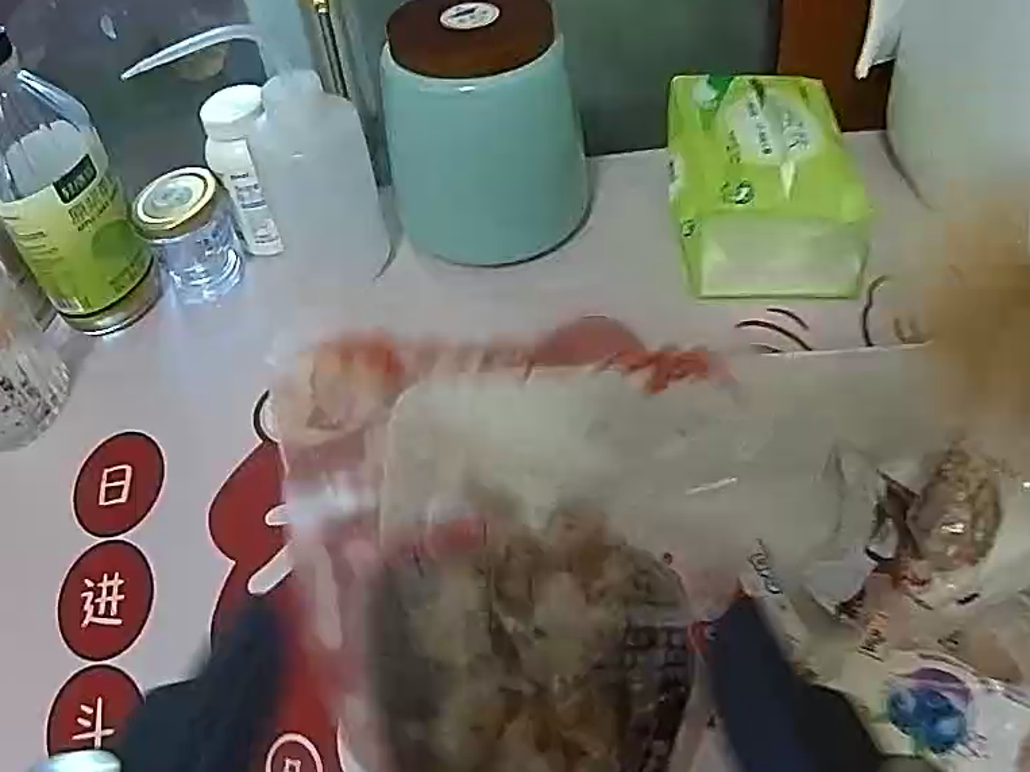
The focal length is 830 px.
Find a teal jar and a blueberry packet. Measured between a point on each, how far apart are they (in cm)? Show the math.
Teal jar: at (483, 135), depth: about 39.9 cm
Blueberry packet: at (937, 701), depth: about 23.0 cm
Offset in the image plane: about 27.4 cm
Depth offset = 39.9 - 23.0 = 16.9 cm
Total distance = sqrt(offset in the image plane^2 + depth offset^2) = sqrt(27.4^2 + 16.9^2) = 32.2 cm
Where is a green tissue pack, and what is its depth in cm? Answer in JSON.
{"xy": [762, 189], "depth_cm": 39.4}
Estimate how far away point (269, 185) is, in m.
0.418
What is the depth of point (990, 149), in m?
0.361
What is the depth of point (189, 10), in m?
0.435
